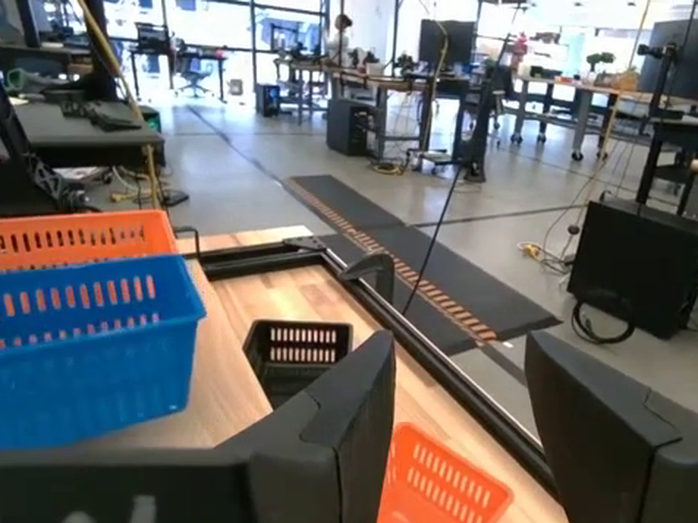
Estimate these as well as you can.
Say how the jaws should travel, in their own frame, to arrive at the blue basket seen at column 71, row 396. 190 mm to the left, 92 mm down and 107 mm forward
